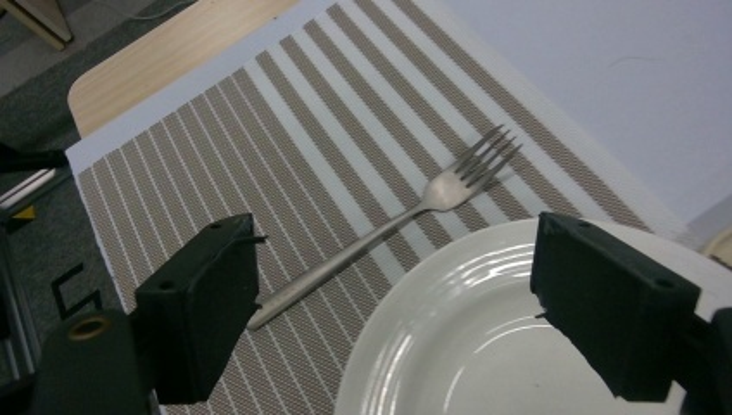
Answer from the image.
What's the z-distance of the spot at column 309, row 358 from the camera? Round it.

Depth: 8 inches.

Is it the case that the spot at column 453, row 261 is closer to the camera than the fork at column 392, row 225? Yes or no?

yes

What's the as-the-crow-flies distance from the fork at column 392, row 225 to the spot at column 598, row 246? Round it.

approx 7 inches

